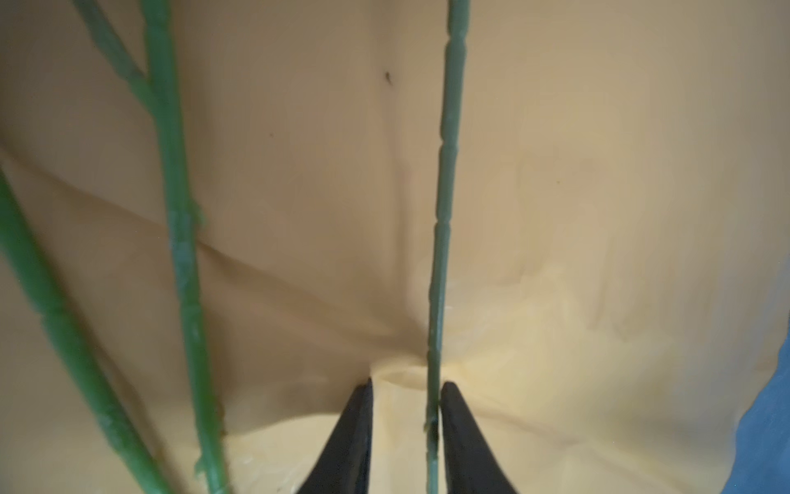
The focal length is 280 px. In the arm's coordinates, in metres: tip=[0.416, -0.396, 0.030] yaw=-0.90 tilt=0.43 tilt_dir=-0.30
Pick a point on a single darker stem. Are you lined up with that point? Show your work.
Single darker stem: pixel (444, 171)
Going straight down, the gripper lands at: (392, 395)
Error right in the picture: about 0.017 m
Error up in the picture: about 0.072 m
Picture right, in the arm's axes = (cos(yaw), sin(yaw)) = (cos(-0.90), sin(-0.90)) = (0.622, -0.783)
Picture up, in the arm's axes = (-sin(yaw), cos(yaw)) = (0.783, 0.622)
Move = error right * picture right + error up * picture up = 0.017 * (0.622, -0.783) + 0.072 * (0.783, 0.622) = (0.067, 0.031) m
Goal = tip + move = (0.416, -0.396) + (0.067, 0.031) = (0.483, -0.365) m
Distance to move = sqrt(0.067^2 + 0.031^2) = 0.074 m
Lined up (within 0.02 m)? 0.074 >= 0.02, so no
